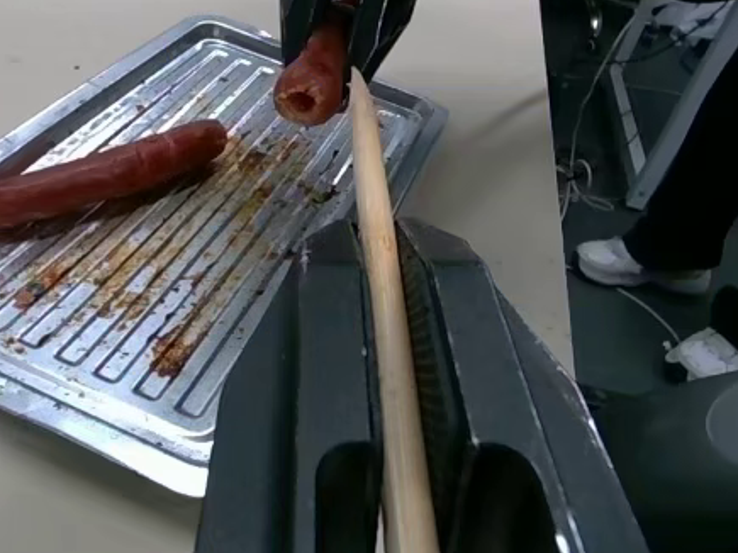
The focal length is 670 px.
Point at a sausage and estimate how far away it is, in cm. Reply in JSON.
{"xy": [131, 168], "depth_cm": 22.5}
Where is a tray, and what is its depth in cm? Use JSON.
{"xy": [100, 324], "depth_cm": 18.6}
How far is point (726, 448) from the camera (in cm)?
34.1
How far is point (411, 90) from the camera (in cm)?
31.8
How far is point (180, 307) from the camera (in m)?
0.20
